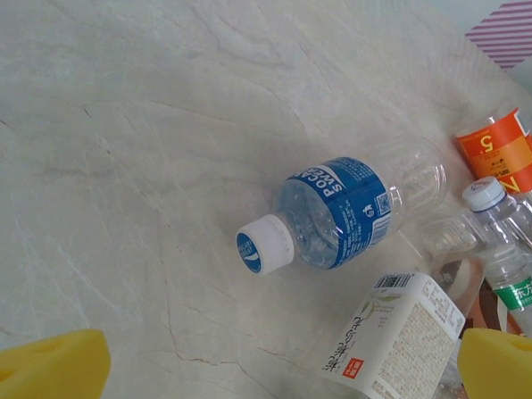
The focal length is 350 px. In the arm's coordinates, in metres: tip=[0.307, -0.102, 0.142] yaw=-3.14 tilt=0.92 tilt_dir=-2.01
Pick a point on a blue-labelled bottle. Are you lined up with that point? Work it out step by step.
Blue-labelled bottle: at (342, 204)
Going straight down, the gripper lands at: (172, 346)
Error right in the picture ~ 0.069 m
Error up in the picture ~ 0.074 m
Picture right, in the arm's axes = (cos(yaw), sin(yaw)) = (cos(-3.14), sin(-3.14)) = (-1.000, -0.002)
Picture up, in the arm's axes = (-sin(yaw), cos(yaw)) = (0.002, -1.000)
Move = error right * picture right + error up * picture up = 0.069 * (-1.000, -0.002) + 0.074 * (0.002, -1.000) = (-0.069, -0.074) m
New position = tip + move = (0.307, -0.102) + (-0.069, -0.074) = (0.238, -0.176) m
Distance to move = sqrt((-0.069)**2 + (-0.074)**2) = 0.101 m
Lined up (within 0.02 m)? 0.101 >= 0.02, so no
